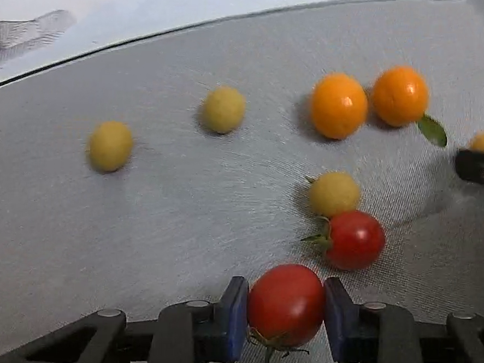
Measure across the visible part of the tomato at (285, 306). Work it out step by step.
Real size ~ 2.9 cm
Edges: (272, 268), (299, 347)
Size in the image = sqrt((299 - 272)**2 + (347 - 268)**2) = 83 px
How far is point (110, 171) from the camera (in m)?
0.224
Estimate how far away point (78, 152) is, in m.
0.230
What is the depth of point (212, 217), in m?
0.215
